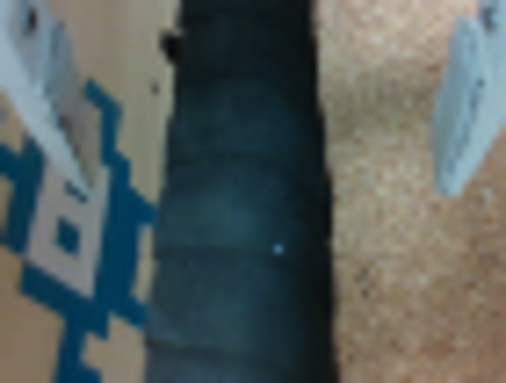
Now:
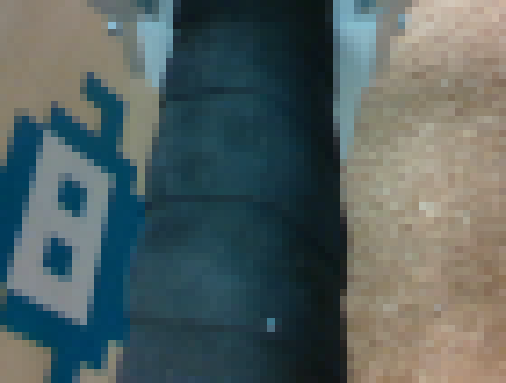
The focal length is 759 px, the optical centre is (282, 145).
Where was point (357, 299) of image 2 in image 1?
[396, 273]
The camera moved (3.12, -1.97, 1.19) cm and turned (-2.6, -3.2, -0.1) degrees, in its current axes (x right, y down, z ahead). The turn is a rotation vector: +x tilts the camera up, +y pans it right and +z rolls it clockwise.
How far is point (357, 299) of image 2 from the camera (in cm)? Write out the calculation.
Same point in image 1: (396, 273)
Lens distortion: small
Corrected for the turn = (396, 273) rotated by (2.6, 3.2, 0.1) degrees = (439, 239)
Shift in x = 439 - 357 = 82 px
Pixels from centre = 439 - 282 = 157 px
Depth = (focal length · move right - pixels from centre · move ahead) / shift = (759 · 3.12 - 157 · 1.19) / 82 = (2368.08 - 186.83) / 82 = 2181.25 / 82 = 26.6 cm
